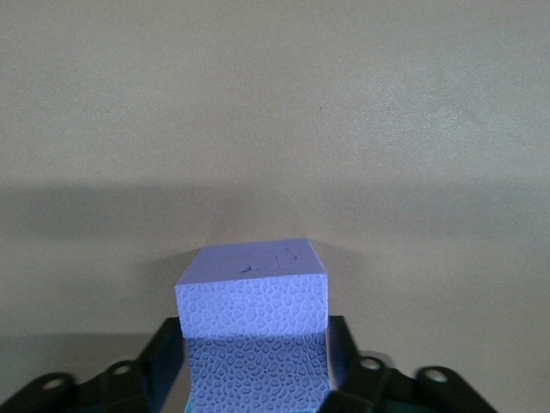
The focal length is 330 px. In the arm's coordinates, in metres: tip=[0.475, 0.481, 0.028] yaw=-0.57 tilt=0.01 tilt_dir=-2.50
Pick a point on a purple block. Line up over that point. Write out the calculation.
Purple block: pixel (255, 331)
Spot straight below the gripper: (255, 329)
Gap right in the image ~ 0.002 m
Gap up in the image ~ 0.013 m
Image right, in the arm's axes = (cos(yaw), sin(yaw)) = (cos(-0.57), sin(-0.57)) = (0.842, -0.540)
Image up, in the arm's axes = (-sin(yaw), cos(yaw)) = (0.540, 0.842)
Move = gap right * image right + gap up * image up = 0.002 * (0.842, -0.540) + 0.013 * (0.540, 0.842) = (0.009, 0.010) m
New position = tip + move = (0.475, 0.481) + (0.009, 0.010) = (0.484, 0.491) m
Distance to move = sqrt(0.009**2 + 0.010**2) = 0.013 m
Lined up already (within 0.02 m)? 0.013 < 0.02, so yes
